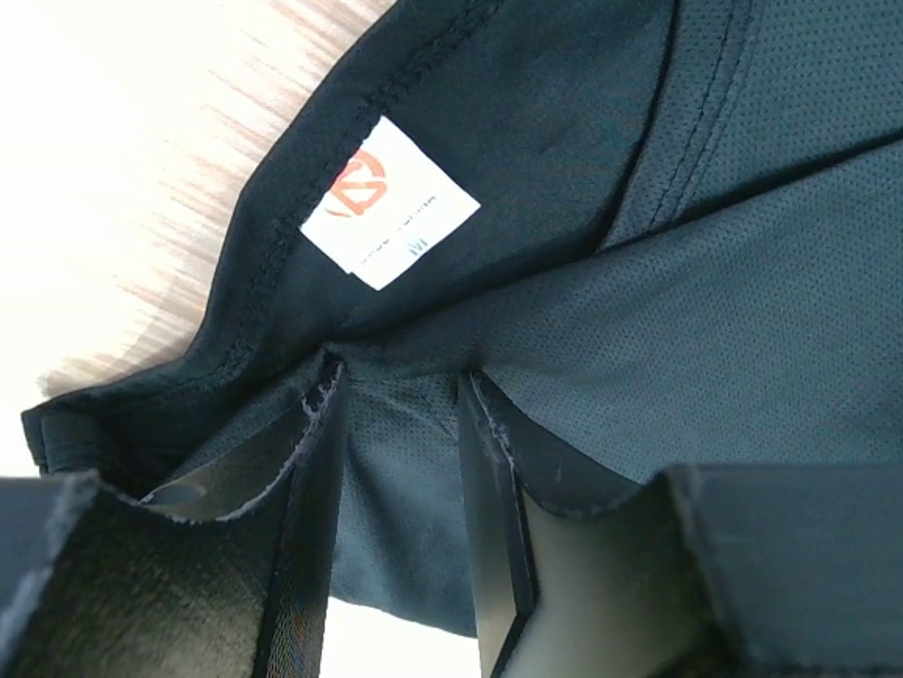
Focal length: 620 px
The distance from the gripper fingertips to the black t-shirt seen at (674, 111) is what? No need to be exact. Tell me briefly. Distance is 0.08 m.
Is the closest approach of the TCP's axis to the white label within 0.02 m? No
